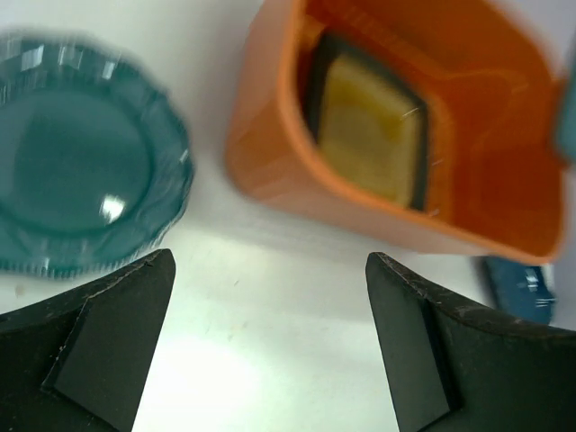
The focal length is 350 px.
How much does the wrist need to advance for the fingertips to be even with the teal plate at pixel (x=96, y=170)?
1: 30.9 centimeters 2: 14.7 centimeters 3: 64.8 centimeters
2
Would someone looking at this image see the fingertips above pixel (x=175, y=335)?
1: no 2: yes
2
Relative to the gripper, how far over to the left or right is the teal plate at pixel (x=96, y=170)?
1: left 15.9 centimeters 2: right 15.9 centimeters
1
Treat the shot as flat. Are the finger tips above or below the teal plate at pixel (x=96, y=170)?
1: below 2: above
1
